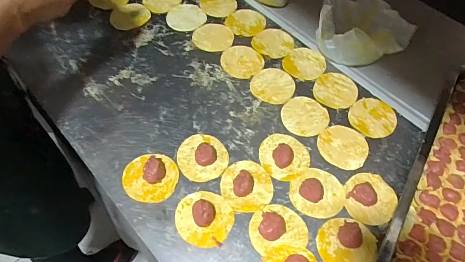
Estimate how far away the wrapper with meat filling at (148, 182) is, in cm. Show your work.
Endpoints: (121, 177), (179, 177)
Physical size ≈ 8.9 cm
Apparent size = 179 − 121 = 58 px
Focal length ≈ 340 px
Depth = focal length × physical size / apparent size = 340 × 8.9 / 58 = 52.2 cm
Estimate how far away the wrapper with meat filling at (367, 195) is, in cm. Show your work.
Endpoints: (345, 200), (398, 200)
Physical size ≈ 8.2 cm
Apparent size = 398 − 345 = 53 px
Depth = focal length × physical size / apparent size = 340 × 8.2 / 53 = 52.6 cm
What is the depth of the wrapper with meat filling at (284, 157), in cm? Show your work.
Endpoints: (258, 157), (310, 157)
Physical size ≈ 8.5 cm
Apparent size = 310 − 258 = 52 px
Depth = focal length × physical size / apparent size = 340 × 8.5 / 52 = 55.6 cm
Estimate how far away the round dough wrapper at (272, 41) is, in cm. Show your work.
Endpoints: (251, 43), (294, 43)
Physical size ≈ 9.1 cm
Apparent size = 294 − 251 = 43 px
Depth = focal length × physical size / apparent size = 340 × 9.1 / 43 = 72.0 cm
